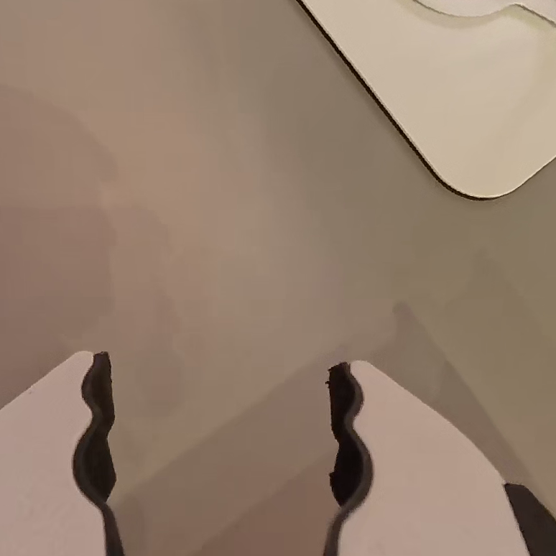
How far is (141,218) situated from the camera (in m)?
0.252

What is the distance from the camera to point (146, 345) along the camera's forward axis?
235 mm

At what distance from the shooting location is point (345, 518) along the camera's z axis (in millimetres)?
79

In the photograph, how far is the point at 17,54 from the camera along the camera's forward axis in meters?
0.261

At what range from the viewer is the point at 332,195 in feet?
0.915

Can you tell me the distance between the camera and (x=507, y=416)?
0.266 metres

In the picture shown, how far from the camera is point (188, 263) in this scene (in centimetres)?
25.1
